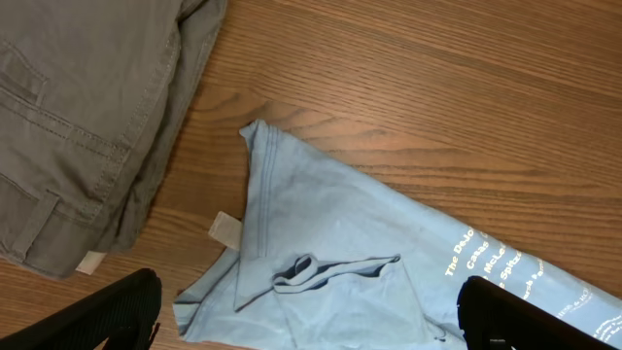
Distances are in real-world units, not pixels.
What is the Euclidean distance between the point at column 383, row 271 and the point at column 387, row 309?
~4.3 centimetres
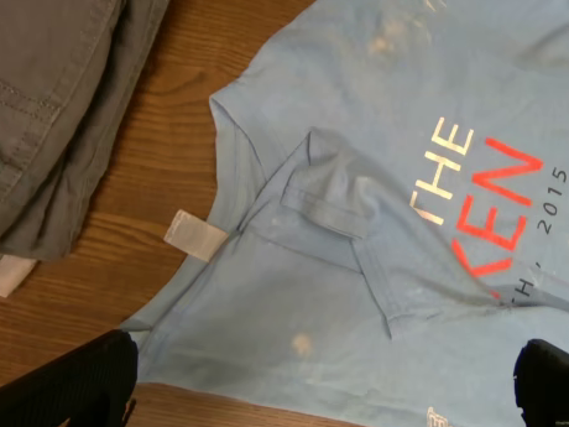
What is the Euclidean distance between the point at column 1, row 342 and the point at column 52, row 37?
~22.0 centimetres
